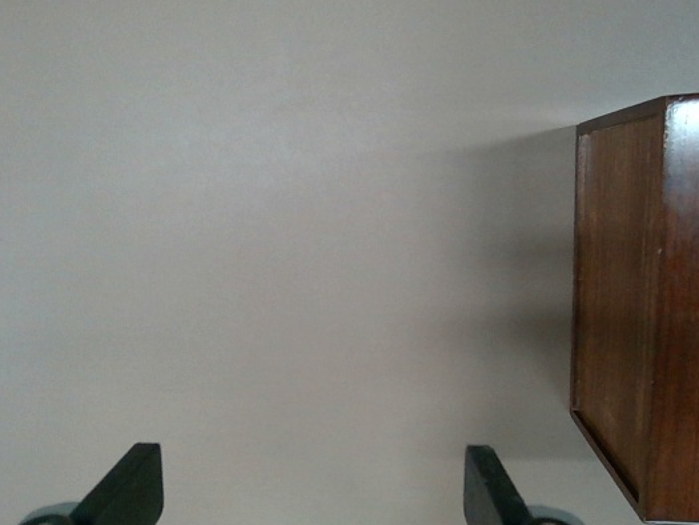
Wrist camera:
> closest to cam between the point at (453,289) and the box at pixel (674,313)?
box at pixel (674,313)
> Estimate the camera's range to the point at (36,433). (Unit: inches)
28.6
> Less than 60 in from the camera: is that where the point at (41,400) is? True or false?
True
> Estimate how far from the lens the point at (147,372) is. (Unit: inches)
27.2
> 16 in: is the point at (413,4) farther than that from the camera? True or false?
True
